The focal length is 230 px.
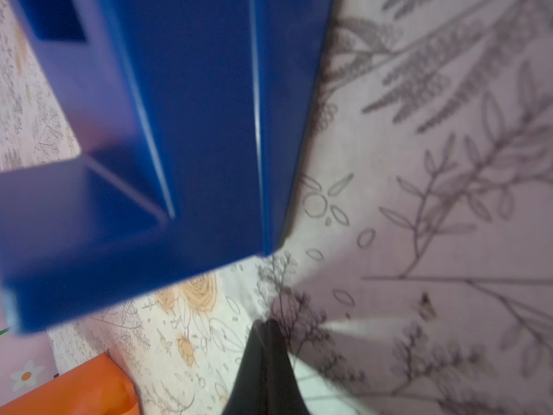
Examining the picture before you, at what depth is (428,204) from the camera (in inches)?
2.44

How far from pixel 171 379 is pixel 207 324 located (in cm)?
8.2

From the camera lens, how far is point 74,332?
35.9cm

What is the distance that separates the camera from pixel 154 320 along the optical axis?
170mm

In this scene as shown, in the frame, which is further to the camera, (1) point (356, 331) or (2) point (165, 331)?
(2) point (165, 331)

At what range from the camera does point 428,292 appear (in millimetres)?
66

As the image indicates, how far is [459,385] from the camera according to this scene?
6.7 centimetres

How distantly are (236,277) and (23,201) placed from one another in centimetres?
7.9

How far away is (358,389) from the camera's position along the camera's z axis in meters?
0.084

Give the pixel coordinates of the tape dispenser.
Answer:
[172,144]

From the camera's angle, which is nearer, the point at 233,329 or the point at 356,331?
the point at 356,331

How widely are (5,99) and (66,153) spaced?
288mm

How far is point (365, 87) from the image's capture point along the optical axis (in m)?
0.062

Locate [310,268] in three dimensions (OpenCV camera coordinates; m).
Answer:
(0.012, 0.021, 0.086)

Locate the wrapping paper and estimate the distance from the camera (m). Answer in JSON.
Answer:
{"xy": [75, 392], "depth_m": 0.216}

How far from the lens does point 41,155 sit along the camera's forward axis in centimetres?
27.8

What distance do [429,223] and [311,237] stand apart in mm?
35

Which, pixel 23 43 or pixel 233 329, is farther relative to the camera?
pixel 23 43

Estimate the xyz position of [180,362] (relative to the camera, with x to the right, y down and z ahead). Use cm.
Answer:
(-6.7, 10.0, 15.9)
